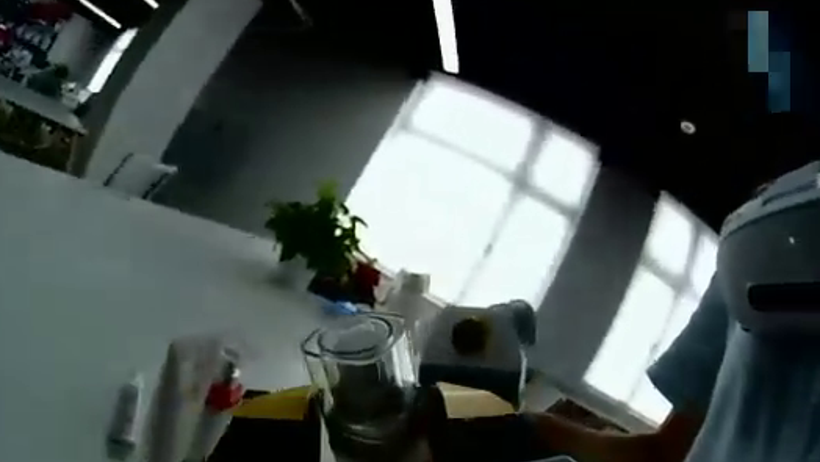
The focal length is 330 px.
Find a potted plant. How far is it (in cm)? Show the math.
Pixel: (315, 232)
Edges: (308, 202), (332, 281)
Apparent span = √((332 − 308)² + (281 − 202)²) = 83 px
Actual span ≈ 29.1 cm
Distance from the camera = focal length × actual span / apparent span = 330 × 29.1 / 83 = 115.7 cm
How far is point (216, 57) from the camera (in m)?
2.307
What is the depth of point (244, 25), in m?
2.312
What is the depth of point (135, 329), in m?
0.390
